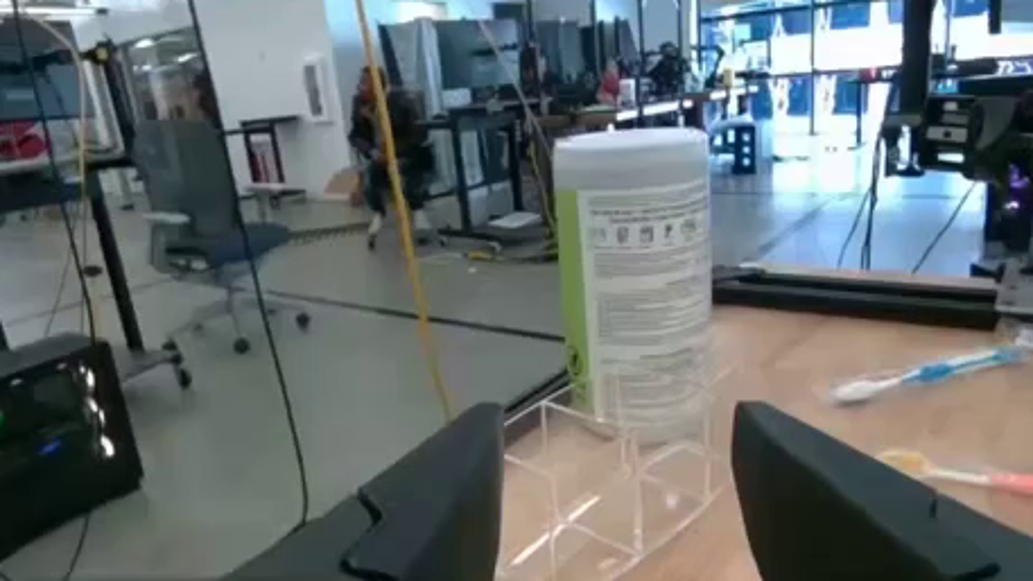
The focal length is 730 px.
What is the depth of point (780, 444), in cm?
8.9
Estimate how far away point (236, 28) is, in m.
5.59
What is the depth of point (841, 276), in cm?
82.5
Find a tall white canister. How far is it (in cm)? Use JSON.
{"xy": [636, 281], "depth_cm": 49.0}
